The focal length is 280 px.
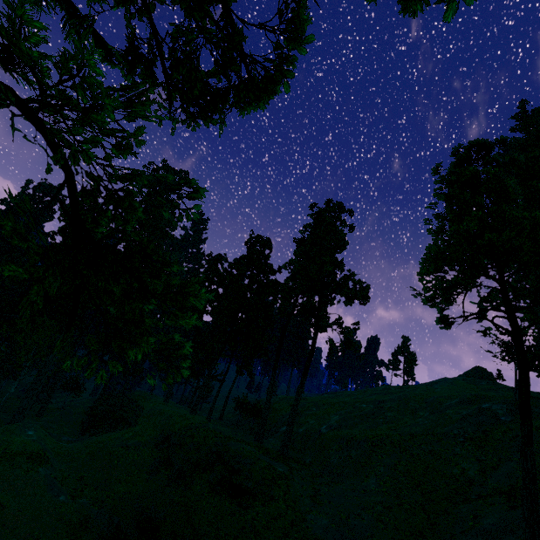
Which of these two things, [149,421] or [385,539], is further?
[149,421]

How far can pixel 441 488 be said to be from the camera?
22.9m

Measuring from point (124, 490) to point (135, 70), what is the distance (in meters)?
34.6

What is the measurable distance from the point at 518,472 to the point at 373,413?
20735 mm

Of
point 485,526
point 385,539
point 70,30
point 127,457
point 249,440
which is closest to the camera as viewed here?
point 70,30

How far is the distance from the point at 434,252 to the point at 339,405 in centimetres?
4138

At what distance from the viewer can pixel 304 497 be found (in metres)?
23.9

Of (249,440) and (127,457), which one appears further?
(249,440)

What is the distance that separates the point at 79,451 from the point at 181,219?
39845mm

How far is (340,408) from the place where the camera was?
46.8m

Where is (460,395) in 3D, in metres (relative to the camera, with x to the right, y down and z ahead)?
(28.32, 18.67, 41.45)

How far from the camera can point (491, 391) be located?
45921mm

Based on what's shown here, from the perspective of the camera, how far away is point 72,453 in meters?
31.8

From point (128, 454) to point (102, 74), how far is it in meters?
37.6

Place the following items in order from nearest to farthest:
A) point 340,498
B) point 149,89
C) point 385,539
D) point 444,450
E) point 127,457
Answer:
1. point 149,89
2. point 385,539
3. point 340,498
4. point 444,450
5. point 127,457

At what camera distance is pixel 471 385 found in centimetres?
5217

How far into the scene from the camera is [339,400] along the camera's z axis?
53.0 m

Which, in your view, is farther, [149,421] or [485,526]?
[149,421]

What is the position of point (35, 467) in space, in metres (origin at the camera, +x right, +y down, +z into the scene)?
(-21.41, 17.99, 25.81)

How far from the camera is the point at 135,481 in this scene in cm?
2753

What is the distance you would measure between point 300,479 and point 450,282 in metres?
23.2

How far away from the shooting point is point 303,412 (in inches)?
1828

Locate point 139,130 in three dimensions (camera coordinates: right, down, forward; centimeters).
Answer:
(-187, -199, 398)
